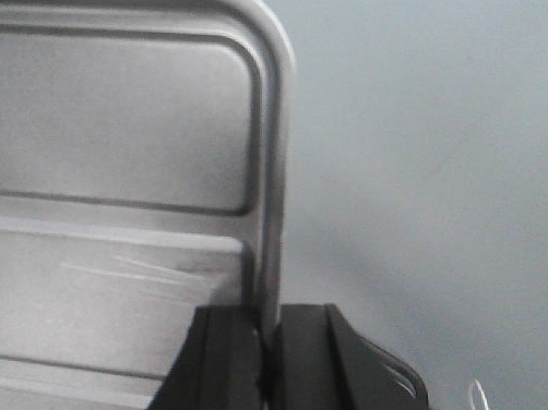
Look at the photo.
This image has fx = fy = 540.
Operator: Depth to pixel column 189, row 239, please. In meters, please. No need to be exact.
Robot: It's about 0.12 m away.
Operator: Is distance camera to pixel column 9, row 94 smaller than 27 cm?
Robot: yes
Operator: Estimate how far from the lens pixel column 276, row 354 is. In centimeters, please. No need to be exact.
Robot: Maybe 9 cm.
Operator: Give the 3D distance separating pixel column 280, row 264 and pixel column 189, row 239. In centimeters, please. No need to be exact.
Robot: The distance is about 2 cm.
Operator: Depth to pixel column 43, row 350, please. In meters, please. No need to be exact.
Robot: Somewhere near 0.14 m.
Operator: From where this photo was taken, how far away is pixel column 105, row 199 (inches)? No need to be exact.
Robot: Around 5 in.
